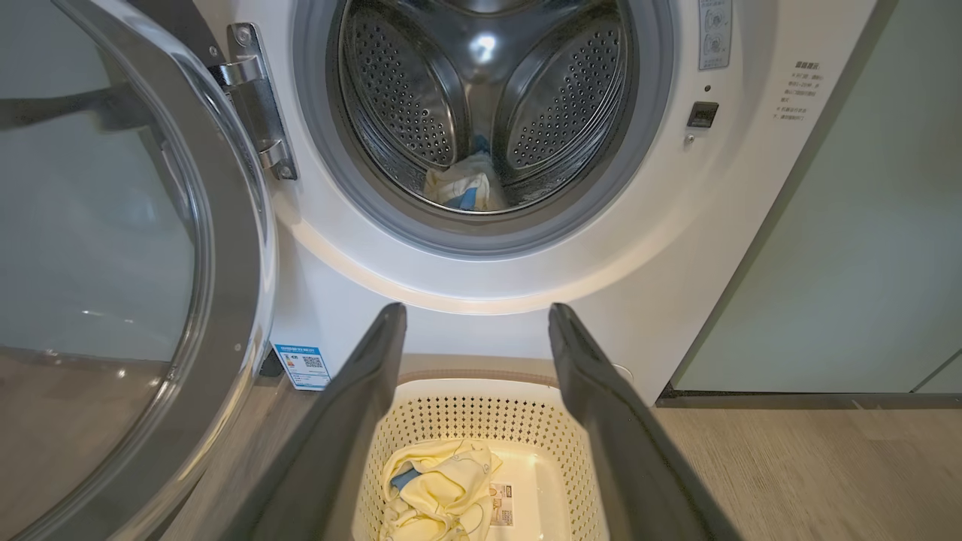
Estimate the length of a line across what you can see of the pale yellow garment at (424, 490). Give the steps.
Actual size ~ 13.4 cm
Edges: (383, 490), (488, 490)
Apparent size = 488 - 383 = 105 px
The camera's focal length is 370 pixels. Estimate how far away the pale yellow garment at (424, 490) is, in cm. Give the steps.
Distance = focal length * actual size / apparent size = 370 * 13.4 / 105 = 47.2 cm
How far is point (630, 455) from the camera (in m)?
0.063
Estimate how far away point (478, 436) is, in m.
0.566
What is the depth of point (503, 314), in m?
0.477
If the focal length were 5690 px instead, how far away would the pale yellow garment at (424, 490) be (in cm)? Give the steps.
Distance = focal length * actual size / apparent size = 5690 * 13.4 / 105 = 726.2 cm
